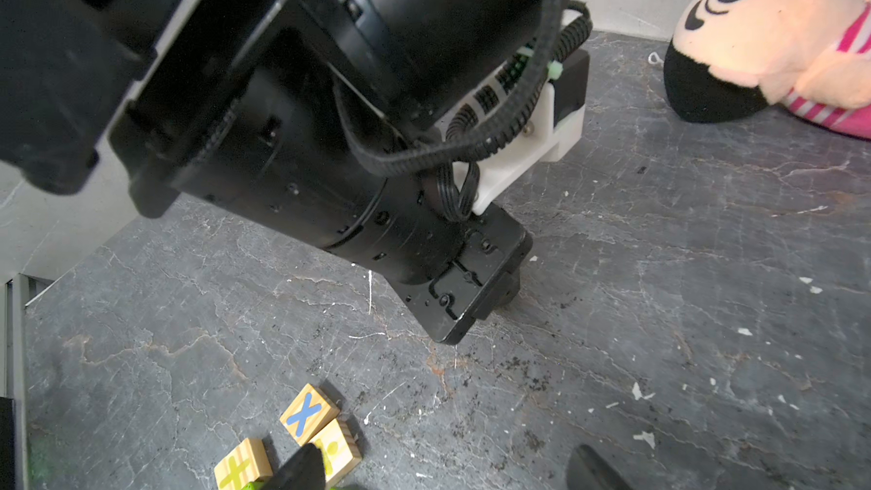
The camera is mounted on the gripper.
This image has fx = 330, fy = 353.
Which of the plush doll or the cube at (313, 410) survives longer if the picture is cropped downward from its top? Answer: The cube.
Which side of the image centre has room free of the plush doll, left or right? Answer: Left.
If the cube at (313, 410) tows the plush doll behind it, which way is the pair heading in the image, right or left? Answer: Left.
